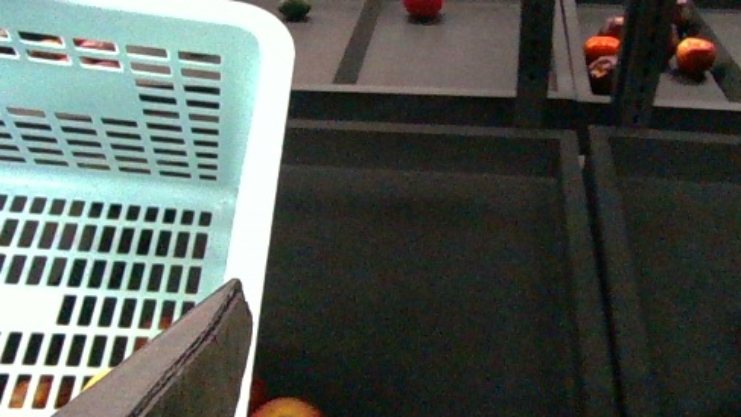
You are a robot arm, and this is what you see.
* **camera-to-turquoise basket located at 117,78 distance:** 381 mm.
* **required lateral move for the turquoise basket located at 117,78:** Left.
